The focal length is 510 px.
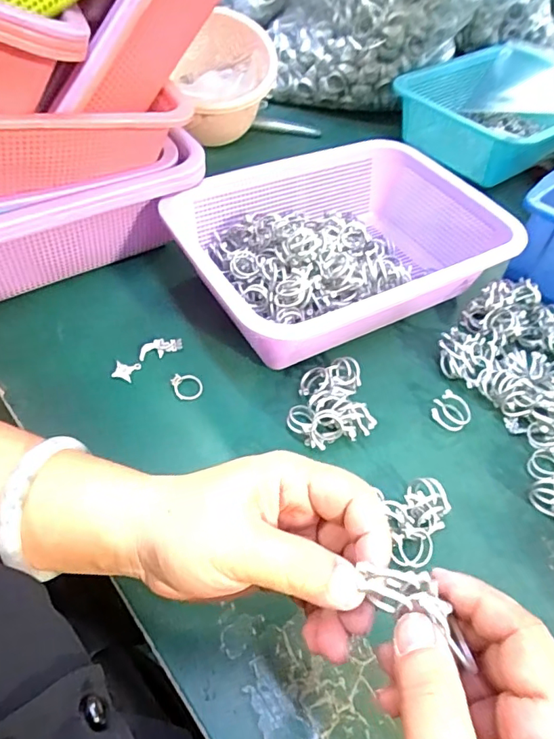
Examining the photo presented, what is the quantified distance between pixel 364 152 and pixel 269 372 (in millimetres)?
254

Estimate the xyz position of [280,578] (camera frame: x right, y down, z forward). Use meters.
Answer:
(0.001, 0.081, 0.197)

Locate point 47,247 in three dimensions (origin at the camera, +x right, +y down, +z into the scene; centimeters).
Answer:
(-17.4, -9.2, 38.4)

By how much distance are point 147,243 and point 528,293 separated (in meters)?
0.34

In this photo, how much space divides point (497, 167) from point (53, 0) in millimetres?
468

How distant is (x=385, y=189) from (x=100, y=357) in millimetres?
330

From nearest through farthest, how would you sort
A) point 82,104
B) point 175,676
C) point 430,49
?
point 175,676 < point 82,104 < point 430,49

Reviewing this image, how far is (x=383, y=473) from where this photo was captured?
349 millimetres

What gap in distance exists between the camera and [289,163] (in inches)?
18.45

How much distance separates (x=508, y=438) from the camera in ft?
1.23

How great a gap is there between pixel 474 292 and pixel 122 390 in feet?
1.05

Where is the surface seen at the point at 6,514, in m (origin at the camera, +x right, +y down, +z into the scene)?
(-0.119, 0.064, 0.222)

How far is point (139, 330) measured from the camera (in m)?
0.41

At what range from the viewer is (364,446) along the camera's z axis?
358 mm

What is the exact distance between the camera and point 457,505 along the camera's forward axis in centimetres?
33.6

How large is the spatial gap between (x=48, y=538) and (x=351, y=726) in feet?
0.58

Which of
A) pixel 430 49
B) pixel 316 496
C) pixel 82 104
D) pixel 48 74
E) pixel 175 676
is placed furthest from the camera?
pixel 430 49

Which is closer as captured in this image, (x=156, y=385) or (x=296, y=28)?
(x=156, y=385)

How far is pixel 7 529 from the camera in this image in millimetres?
222

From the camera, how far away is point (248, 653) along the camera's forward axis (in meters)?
0.27

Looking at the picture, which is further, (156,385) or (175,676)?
(156,385)

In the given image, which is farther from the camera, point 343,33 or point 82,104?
point 343,33

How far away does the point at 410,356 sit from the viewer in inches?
16.62
